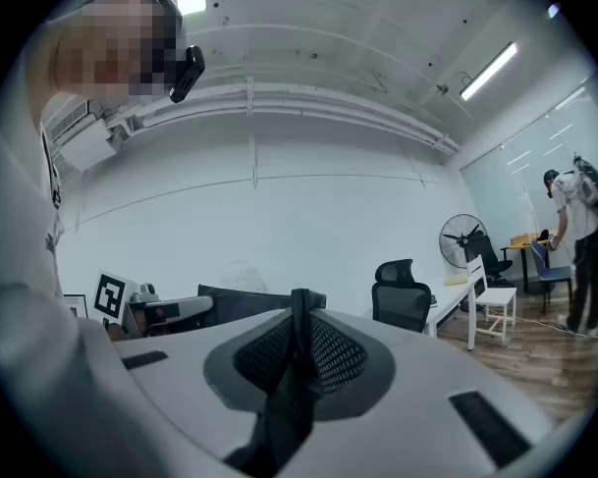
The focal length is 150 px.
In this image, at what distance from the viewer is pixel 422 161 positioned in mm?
2245

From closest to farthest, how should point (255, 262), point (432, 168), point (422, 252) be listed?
point (255, 262) < point (422, 252) < point (432, 168)

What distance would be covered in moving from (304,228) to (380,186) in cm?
123.0

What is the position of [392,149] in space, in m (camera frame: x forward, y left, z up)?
(2.078, -1.599, 1.550)

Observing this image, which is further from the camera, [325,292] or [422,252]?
[422,252]

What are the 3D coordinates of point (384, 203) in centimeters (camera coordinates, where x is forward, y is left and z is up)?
(169.9, -108.1, 45.2)

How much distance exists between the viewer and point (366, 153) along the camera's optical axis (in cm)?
188.9

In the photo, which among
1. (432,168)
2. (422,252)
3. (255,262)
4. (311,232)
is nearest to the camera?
(255,262)

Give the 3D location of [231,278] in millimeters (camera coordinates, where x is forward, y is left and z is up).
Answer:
(925, 452, -261)

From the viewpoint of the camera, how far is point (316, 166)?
1.635m

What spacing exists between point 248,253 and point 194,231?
562 mm

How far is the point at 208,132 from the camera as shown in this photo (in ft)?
4.924

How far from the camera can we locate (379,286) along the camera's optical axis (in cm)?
108.2

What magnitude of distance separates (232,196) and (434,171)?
146.85 inches

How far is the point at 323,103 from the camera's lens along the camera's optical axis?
49.82 inches

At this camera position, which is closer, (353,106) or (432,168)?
(353,106)

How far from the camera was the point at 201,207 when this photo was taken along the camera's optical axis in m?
1.279

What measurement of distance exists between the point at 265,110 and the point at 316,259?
1.621 meters

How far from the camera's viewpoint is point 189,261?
3.747 feet

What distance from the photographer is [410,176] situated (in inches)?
78.65

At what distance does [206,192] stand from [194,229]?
385 millimetres

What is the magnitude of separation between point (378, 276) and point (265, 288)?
931 mm
